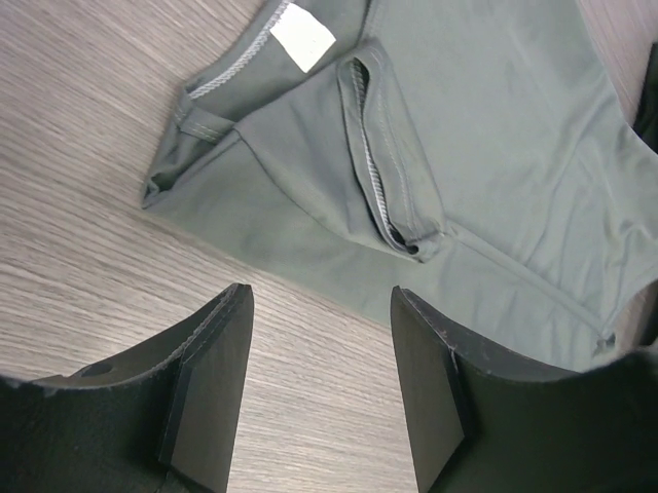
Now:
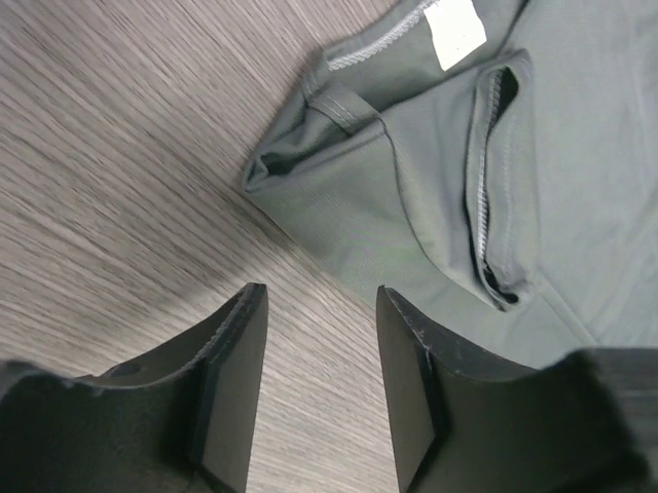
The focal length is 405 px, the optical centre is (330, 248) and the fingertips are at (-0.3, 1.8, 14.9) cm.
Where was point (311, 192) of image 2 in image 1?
[197, 197]
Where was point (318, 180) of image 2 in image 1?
[197, 187]
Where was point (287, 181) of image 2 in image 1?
[173, 193]
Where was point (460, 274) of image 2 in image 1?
[364, 238]
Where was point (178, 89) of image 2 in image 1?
[71, 142]
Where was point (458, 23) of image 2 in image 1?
[304, 32]
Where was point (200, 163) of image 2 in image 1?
[105, 194]
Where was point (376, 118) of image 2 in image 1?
[232, 128]
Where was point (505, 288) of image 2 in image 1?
[410, 241]
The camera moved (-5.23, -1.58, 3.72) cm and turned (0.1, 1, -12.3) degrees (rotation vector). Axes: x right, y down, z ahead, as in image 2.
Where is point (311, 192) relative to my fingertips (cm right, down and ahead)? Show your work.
Match in image 1: (197, 197)
Lens distortion: small
Corrected for the turn = (197, 197) rotated by (-0.1, -1, 12.3) degrees = (203, 169)
Disparity in x = 203 - 311 = -108 px
Pixels from centre = 203 - 330 = -127 px
Depth = (focal length · move right - pixels from centre · move ahead) / disparity = (405 · (-5.23) - (-127) · 3.72) / (-108) = (-2118.15 - (-472.44)) / (-108) = -1645.71 / (-108) = 15.2 cm
Right of the camera = (x - centre x) · depth / focal length = (311 - 330) · 15.2 / 405 = -0.7 cm
Down from the camera = (y - centre y) · depth / focal length = (192 - 248) · 15.2 / 405 = -2.1 cm
From the fingertips = (right, down, depth) - fingertips = (-0.7, -2.1, 15.2) - (-0.3, 1.8, 14.9) = (-0.4, -3.9, 0.3) cm
Between the fingers? no
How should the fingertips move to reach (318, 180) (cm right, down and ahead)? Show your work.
Match in image 1: (197, 187)
Lens distortion: small
Corrected for the turn = (197, 187) rotated by (-0.1, -1, 12.3) degrees = (205, 160)
Disparity in x = 205 - 318 = -113 px
Pixels from centre = 205 - 330 = -125 px
Depth = (focal length · move right - pixels from centre · move ahead) / disparity = (405 · (-5.23) - (-125) · 3.72) / (-113) = (-2118.15 - (-465)) / (-113) = -1653.15 / (-113) = 14.6 cm
Right of the camera = (x - centre x) · depth / focal length = (318 - 330) · 14.6 / 405 = -0.4 cm
Down from the camera = (y - centre y) · depth / focal length = (180 - 248) · 14.6 / 405 = -2.5 cm
From the fingertips = (right, down, depth) - fingertips = (-0.4, -2.5, 14.6) - (-0.3, 1.8, 14.9) = (-0.1, -4.3, -0.3) cm
Between the fingers? no
